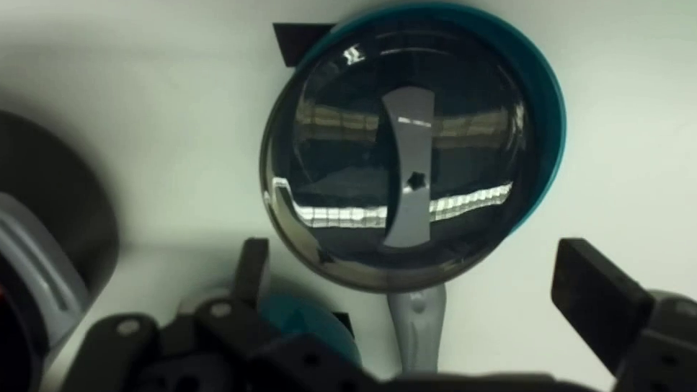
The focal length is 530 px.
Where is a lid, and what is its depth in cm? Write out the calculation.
Location: (341, 158)
Opposite edges: (260, 172), (565, 120)
Size in pixels = √((565 − 260)² + (172 − 120)²) = 309 px
Physical size ≈ 11.7 cm
Distance from the camera = focal length × physical size / size in pixels = 530 × 11.7 / 309 = 20.1 cm
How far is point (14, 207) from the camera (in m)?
0.166
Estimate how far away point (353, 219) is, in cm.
22.1
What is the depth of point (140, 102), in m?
0.229
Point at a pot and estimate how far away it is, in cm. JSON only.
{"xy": [52, 158], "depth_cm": 21.6}
